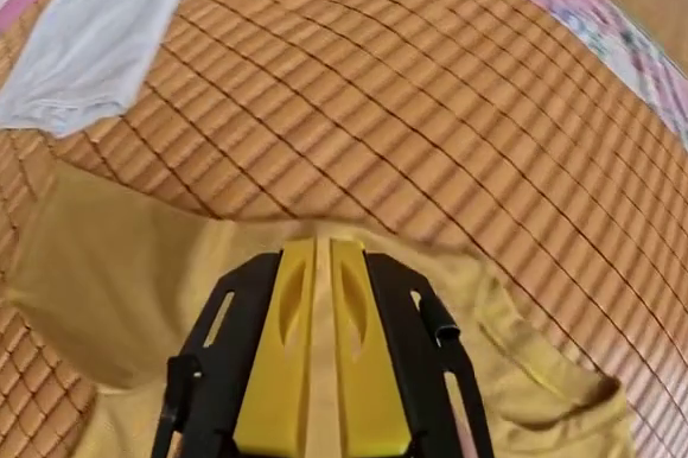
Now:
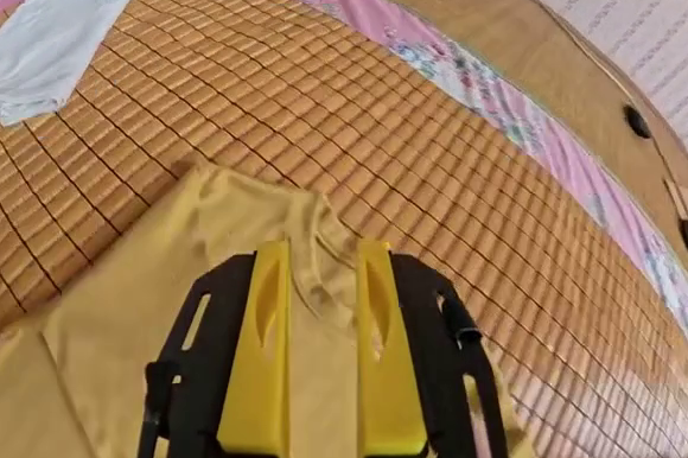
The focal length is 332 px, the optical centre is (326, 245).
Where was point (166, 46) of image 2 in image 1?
[263, 12]
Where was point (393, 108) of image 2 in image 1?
[570, 105]
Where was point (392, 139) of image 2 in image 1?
[574, 153]
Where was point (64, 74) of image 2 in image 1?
[129, 61]
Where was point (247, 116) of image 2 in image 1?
[392, 118]
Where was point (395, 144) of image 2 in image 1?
[579, 161]
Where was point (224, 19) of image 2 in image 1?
out of view
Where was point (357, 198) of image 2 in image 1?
[539, 247]
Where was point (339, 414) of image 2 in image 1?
out of view
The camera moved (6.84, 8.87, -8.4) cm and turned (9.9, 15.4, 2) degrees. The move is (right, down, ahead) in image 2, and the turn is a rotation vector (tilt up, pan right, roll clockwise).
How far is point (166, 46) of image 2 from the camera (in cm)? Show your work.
In image 1: (263, 12)
Lens distortion: too large to triangulate
Depth ≈ 37.7 cm
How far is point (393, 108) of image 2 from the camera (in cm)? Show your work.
In image 1: (570, 105)
Lens distortion: too large to triangulate
Depth ≈ 41.9 cm
